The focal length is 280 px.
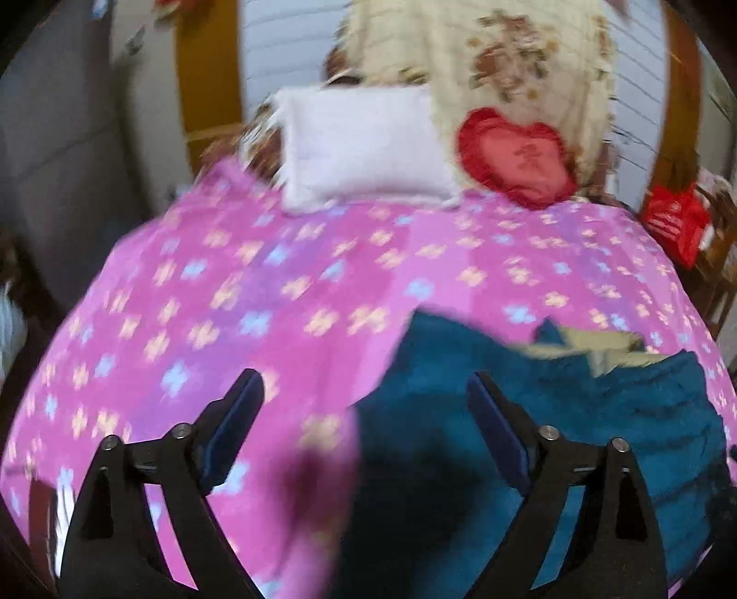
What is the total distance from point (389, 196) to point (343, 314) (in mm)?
368

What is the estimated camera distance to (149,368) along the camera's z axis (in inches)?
10.73

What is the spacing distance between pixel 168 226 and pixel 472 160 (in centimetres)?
83.6

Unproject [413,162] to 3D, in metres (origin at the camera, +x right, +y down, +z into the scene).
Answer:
(0.113, -0.324, 0.601)

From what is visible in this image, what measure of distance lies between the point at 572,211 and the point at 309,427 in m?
0.901

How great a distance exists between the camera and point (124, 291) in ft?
1.201

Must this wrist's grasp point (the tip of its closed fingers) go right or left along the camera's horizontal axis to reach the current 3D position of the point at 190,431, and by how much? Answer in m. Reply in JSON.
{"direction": "left", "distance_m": 0.053}

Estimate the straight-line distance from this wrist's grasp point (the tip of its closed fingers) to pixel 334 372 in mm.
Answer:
164

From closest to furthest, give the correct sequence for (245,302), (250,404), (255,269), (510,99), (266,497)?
(250,404) → (266,497) → (245,302) → (255,269) → (510,99)

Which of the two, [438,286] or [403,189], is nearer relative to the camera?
[438,286]

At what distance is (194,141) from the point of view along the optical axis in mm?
925

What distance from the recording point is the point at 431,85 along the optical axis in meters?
0.645

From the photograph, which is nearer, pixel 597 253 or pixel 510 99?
pixel 597 253

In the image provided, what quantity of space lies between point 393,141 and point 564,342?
0.553 metres

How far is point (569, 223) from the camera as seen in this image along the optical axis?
0.621 meters

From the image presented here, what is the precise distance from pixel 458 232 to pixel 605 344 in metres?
0.335

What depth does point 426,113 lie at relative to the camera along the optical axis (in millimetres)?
643

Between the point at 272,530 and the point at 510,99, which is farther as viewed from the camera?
the point at 510,99

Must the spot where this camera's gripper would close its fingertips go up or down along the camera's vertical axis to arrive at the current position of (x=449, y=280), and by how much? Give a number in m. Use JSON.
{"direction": "up", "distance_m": 0.066}

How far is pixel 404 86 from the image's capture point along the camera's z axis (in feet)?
2.082

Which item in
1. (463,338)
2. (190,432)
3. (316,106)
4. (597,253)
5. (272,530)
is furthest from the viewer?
(316,106)

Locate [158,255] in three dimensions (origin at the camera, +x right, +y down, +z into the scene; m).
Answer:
(-0.380, -0.086, 0.418)

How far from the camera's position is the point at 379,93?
0.601m

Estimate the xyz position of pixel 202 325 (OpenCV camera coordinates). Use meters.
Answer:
(-0.213, 0.030, 0.330)

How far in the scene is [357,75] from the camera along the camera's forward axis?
0.600 metres

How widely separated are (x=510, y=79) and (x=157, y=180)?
160.4 centimetres

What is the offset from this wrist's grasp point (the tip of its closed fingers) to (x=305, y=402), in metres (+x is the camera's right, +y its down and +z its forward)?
(-0.057, 0.063, 0.130)
